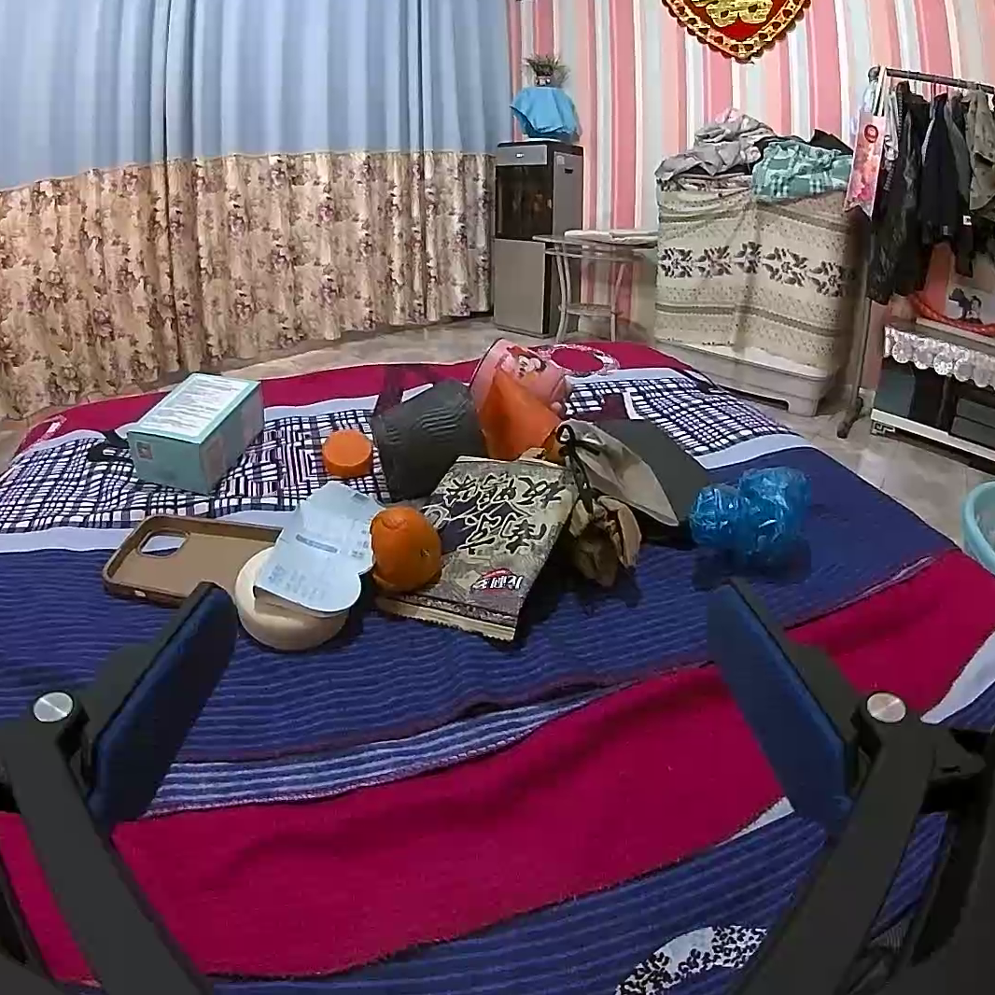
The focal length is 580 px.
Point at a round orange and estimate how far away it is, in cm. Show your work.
Position in the image: (405, 547)
Endpoints: (404, 504), (408, 595)
Size in pixels = sqrt((408 - 404)^2 + (595 - 504)^2) = 91 px
Physical size: about 4.9 cm
Distance = focal length * physical size / size in pixels = 580 * 4.9 / 91 = 31.2 cm
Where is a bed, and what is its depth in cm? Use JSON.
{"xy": [469, 785], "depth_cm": 19.1}
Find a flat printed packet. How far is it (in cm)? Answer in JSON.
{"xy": [501, 547], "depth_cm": 29.6}
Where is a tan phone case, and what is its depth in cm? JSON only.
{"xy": [170, 552], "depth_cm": 32.9}
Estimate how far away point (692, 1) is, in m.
2.05
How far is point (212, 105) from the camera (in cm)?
197.2
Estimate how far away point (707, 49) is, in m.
2.11
